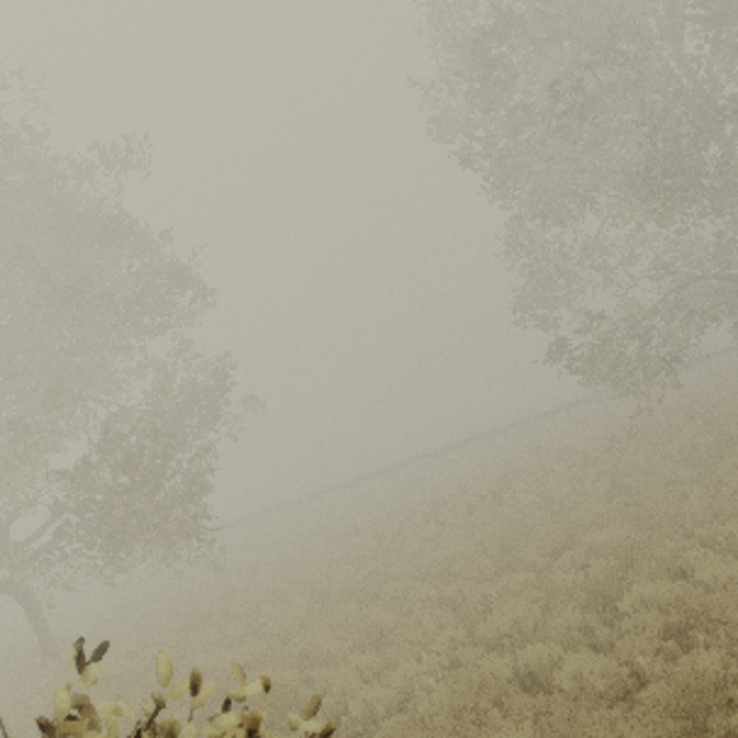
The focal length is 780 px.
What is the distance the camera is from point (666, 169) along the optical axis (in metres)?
18.8

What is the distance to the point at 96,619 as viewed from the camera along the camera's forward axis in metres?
23.6

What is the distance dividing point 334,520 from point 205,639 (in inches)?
477

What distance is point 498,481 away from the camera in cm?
2249

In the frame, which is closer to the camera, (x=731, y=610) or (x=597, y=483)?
(x=731, y=610)

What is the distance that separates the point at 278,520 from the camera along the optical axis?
34333 mm

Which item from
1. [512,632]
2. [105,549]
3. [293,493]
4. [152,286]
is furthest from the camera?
[293,493]

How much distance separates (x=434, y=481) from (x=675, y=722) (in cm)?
2263

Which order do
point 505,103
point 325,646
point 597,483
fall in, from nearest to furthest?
point 325,646 → point 597,483 → point 505,103

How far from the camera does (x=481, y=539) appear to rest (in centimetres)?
1739

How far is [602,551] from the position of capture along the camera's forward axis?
41.1 feet

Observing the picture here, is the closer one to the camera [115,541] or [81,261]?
[115,541]

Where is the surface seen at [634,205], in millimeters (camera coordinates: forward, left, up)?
(20375, -6865, 4110)

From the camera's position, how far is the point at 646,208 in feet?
65.9

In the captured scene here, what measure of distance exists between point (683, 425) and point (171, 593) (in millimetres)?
16045

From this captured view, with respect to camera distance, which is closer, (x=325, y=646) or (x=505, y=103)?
(x=325, y=646)

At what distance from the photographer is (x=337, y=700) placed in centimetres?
1024

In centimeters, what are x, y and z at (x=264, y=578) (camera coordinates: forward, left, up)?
(2097, 285, -581)

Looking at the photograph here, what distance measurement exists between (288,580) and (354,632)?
8.35 meters

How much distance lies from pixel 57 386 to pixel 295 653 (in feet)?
31.7

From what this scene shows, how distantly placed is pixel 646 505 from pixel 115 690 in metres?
10.6
